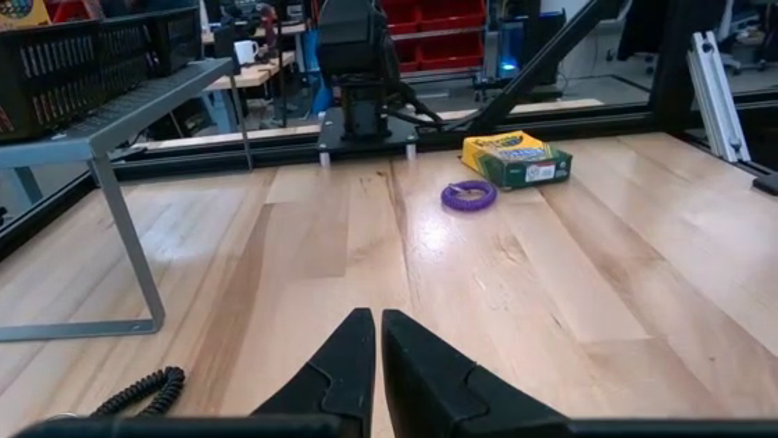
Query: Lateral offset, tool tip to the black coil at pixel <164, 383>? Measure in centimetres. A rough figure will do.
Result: left: 11 cm
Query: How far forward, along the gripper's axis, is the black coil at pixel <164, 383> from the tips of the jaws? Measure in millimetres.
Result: 123 mm
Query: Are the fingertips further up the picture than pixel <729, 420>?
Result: yes
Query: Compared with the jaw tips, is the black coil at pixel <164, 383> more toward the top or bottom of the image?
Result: bottom
